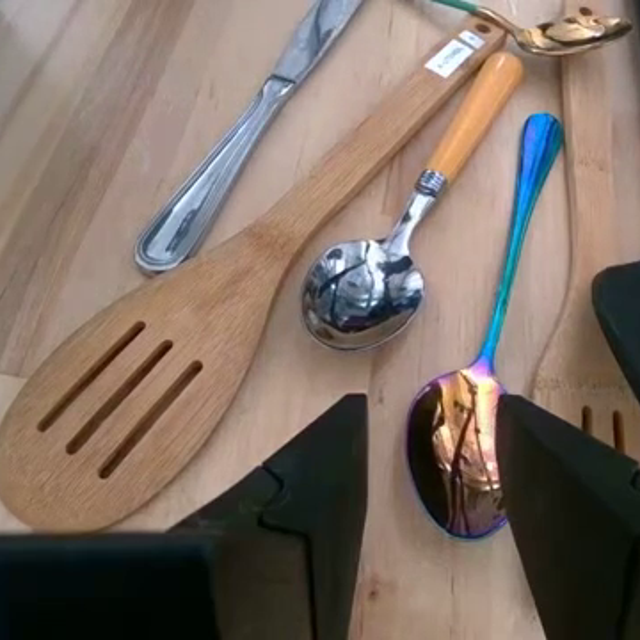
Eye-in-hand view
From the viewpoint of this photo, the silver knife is 8.3 in away.
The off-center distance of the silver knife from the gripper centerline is 3.5 in left.
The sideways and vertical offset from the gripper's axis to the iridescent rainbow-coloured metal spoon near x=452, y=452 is 0.4 in right and 1.6 in down.
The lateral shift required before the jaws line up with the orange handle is 1.8 in right.
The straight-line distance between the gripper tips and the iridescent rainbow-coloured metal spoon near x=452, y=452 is 2.7 in.
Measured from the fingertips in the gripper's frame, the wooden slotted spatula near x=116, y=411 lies 3.6 in left, 1.2 in down and 2.3 in forward.
